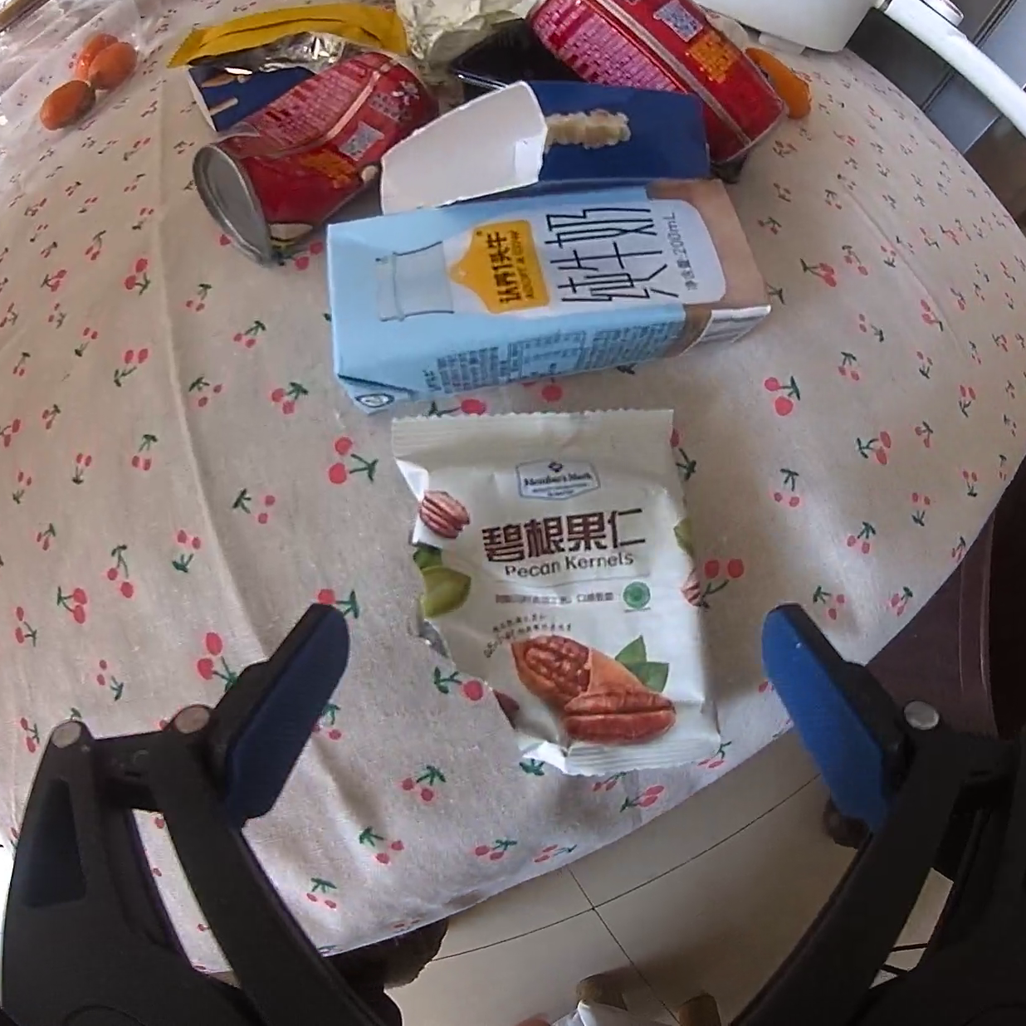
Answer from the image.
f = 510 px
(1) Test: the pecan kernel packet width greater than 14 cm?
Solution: Nope
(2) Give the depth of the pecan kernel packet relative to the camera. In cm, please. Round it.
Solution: 13 cm
